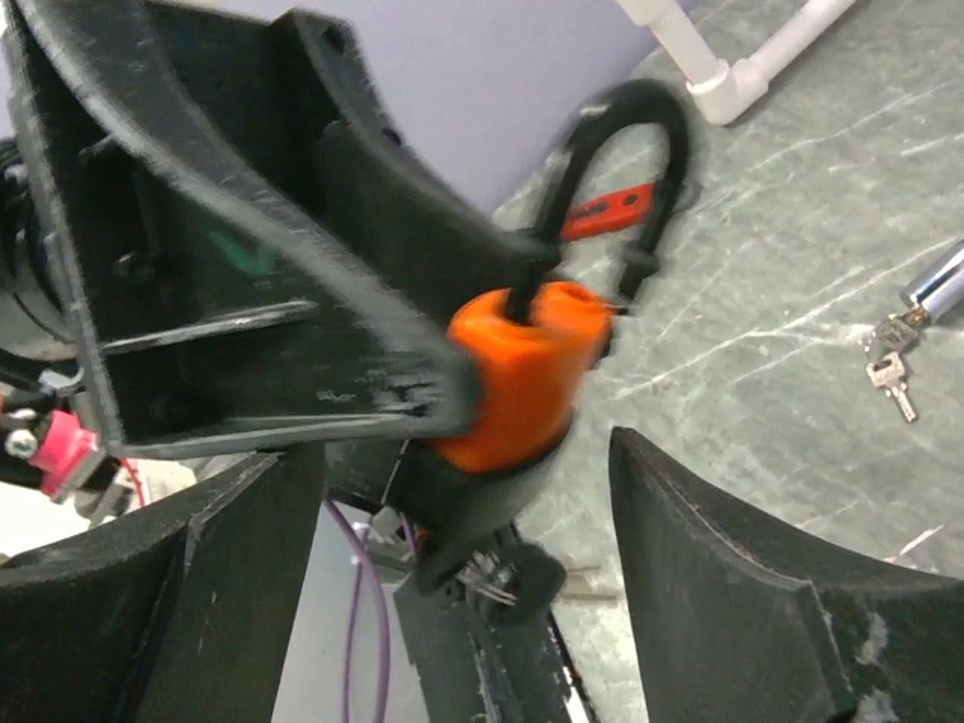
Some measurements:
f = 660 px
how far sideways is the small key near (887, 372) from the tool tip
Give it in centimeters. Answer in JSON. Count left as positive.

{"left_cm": -22.8}

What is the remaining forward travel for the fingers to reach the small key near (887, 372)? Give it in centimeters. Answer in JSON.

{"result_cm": 14.6}

